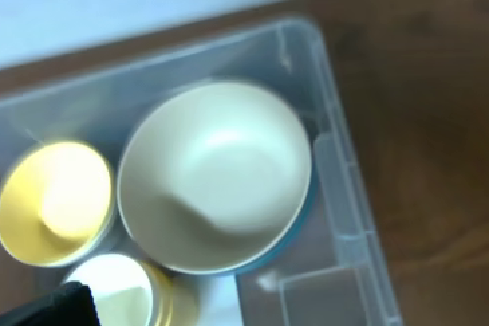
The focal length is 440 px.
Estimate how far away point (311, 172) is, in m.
0.341
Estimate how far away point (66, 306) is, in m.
0.089
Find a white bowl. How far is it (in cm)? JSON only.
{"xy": [216, 164], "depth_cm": 40.6}
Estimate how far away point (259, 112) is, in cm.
37.3
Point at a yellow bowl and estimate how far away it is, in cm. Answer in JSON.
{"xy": [55, 195], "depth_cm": 42.9}
